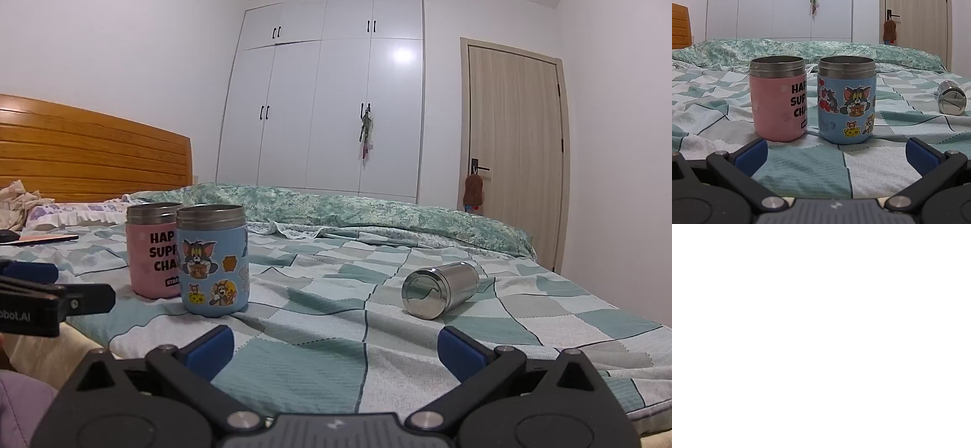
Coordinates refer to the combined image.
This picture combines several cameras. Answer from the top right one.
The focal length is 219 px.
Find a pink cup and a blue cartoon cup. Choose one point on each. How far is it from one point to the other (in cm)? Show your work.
Pink cup: pixel (779, 98), depth ≈ 27.6 cm
Blue cartoon cup: pixel (846, 99), depth ≈ 27.1 cm
Difference across the image ≈ 8.7 cm
Depth difference = 27.6 - 27.1 = 0.5 cm
Distance = √(difference across the image² + depth difference²) = √(8.7² + 0.5²) = 8.7 cm
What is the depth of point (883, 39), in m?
2.308
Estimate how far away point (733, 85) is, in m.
0.728
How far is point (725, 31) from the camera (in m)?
2.234
